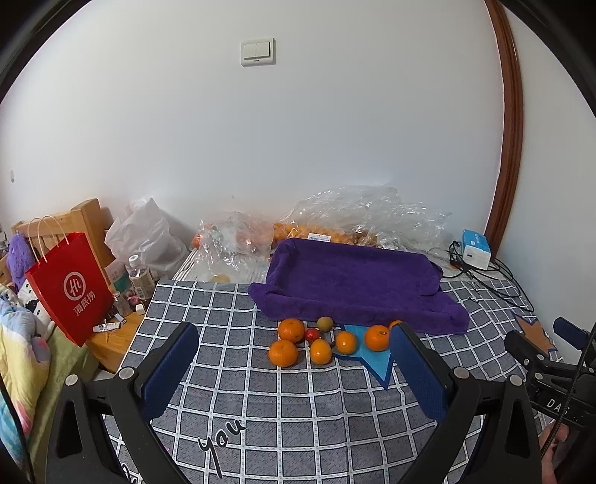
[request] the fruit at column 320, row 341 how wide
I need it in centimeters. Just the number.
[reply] 3.1
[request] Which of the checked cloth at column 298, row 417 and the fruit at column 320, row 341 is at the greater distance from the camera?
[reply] fruit
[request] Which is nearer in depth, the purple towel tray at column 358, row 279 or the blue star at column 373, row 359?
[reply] blue star
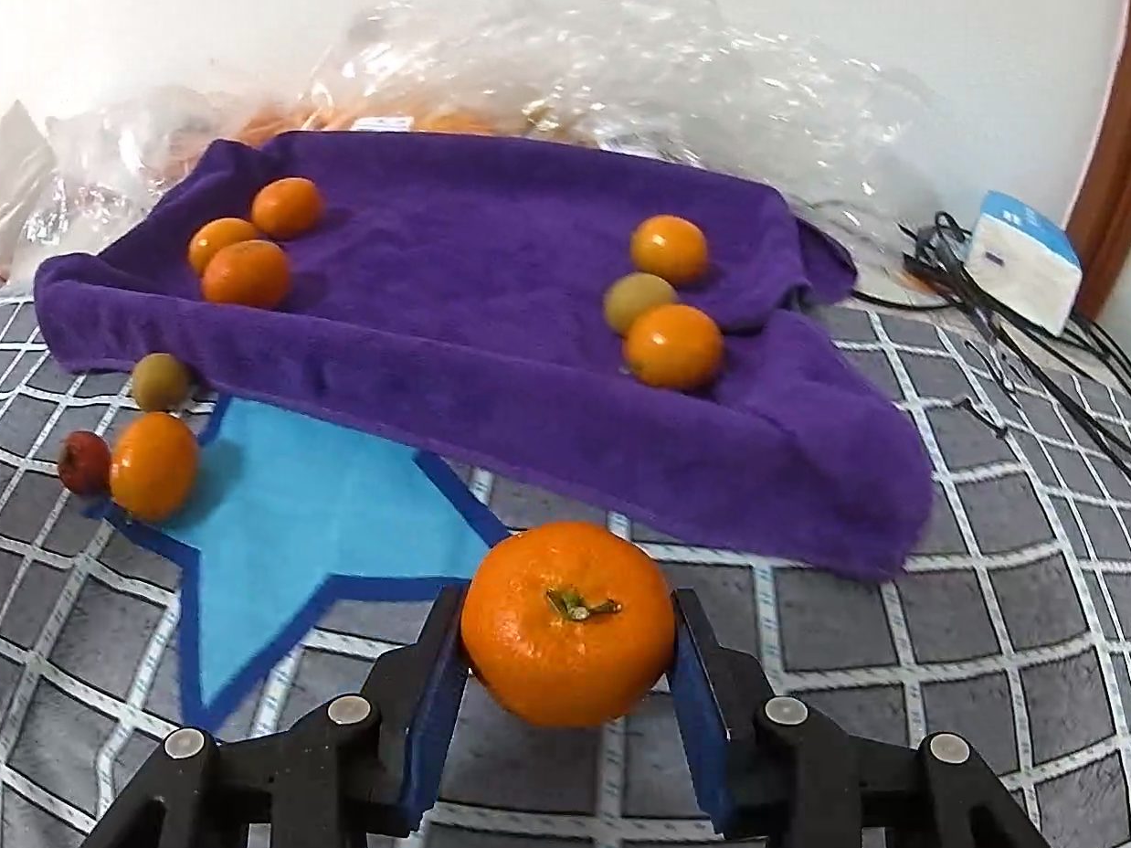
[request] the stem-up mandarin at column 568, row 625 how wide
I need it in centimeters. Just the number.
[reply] 3.9
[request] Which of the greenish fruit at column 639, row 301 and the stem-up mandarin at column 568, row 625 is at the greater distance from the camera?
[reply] greenish fruit
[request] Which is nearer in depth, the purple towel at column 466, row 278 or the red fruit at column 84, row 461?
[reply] red fruit
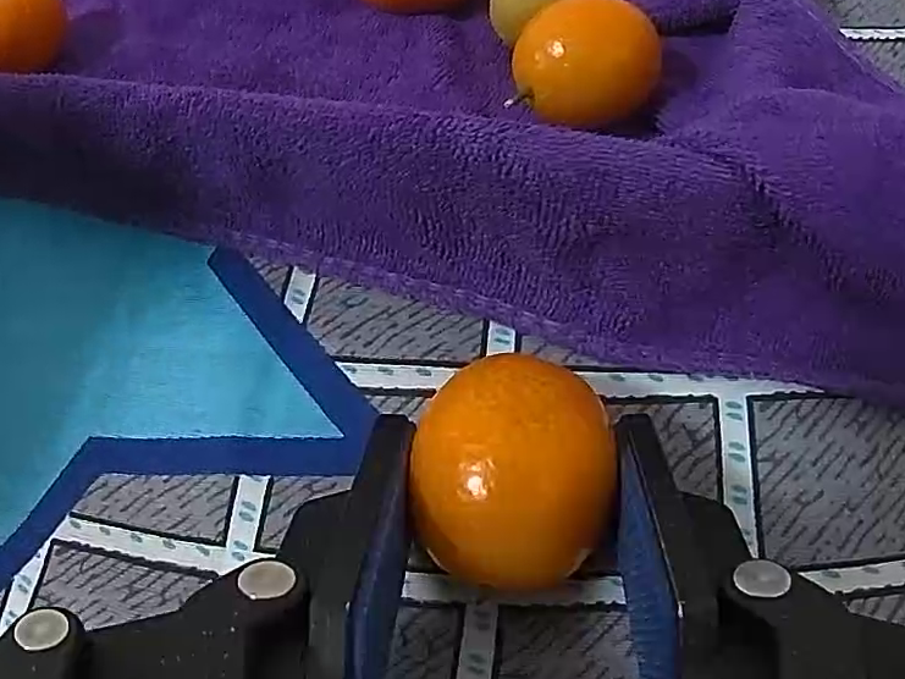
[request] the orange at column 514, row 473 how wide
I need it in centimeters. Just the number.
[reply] 2.9
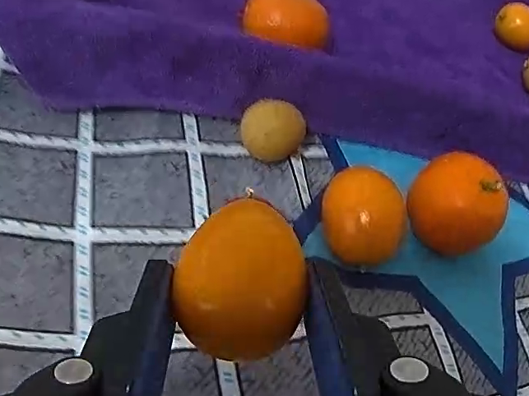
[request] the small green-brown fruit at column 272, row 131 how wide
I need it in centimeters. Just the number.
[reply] 2.5
